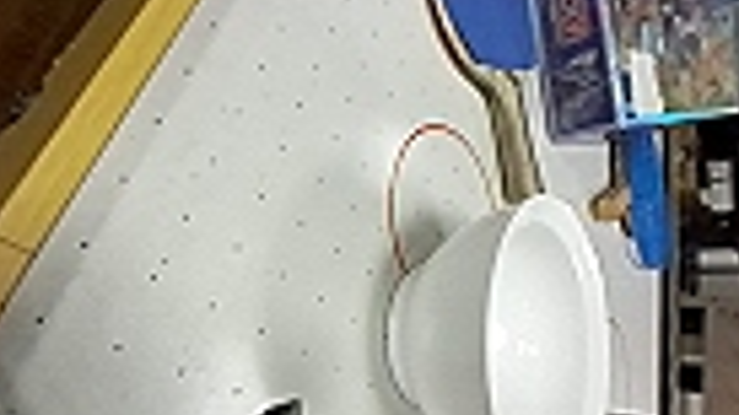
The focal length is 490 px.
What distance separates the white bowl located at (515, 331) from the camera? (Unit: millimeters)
About 314 mm
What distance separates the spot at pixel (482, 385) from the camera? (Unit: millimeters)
About 201 mm
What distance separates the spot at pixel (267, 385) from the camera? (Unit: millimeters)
About 208 mm
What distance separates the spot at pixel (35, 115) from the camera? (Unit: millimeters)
About 177 mm
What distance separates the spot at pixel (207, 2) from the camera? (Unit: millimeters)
About 210 mm
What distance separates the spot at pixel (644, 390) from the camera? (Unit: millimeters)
About 626 mm
